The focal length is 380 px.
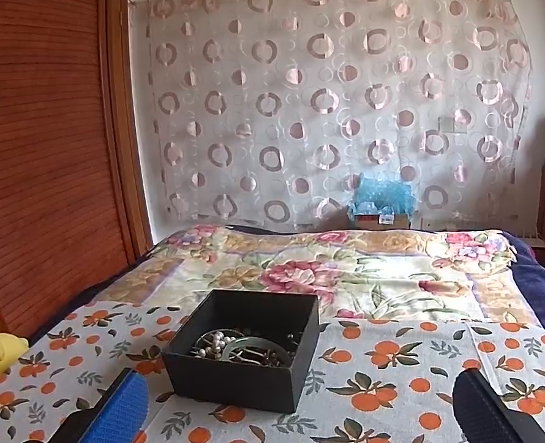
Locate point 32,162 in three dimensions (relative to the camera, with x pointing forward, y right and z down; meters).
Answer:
(0.965, -0.725, -0.200)

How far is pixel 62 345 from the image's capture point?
44.3cm

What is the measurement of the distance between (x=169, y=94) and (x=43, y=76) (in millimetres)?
1300

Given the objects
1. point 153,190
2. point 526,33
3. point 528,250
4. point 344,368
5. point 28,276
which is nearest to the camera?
point 344,368

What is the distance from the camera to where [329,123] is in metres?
2.078

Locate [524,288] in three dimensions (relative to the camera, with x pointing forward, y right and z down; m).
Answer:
(0.981, 0.789, 0.192)

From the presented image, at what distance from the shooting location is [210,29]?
2.055 m

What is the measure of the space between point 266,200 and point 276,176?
0.161m

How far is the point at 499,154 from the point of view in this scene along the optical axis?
1829 mm

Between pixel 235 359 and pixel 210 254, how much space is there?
110.6 centimetres

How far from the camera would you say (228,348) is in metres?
0.354

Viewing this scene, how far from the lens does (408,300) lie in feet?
3.288

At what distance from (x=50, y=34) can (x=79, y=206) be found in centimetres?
60.7

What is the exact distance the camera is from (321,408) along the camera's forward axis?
312 mm

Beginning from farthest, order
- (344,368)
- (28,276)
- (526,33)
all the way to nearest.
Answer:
1. (526,33)
2. (28,276)
3. (344,368)

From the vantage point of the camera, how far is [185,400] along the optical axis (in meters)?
0.339

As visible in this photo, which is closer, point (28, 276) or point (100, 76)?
point (28, 276)

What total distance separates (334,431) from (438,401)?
0.103 m

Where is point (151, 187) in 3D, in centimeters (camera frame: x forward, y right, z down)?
(244.6, -81.1, -23.8)

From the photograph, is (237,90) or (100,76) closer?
(100,76)

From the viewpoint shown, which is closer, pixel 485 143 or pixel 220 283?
pixel 220 283

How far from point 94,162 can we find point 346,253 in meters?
0.991

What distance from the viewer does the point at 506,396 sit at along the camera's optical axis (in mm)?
280
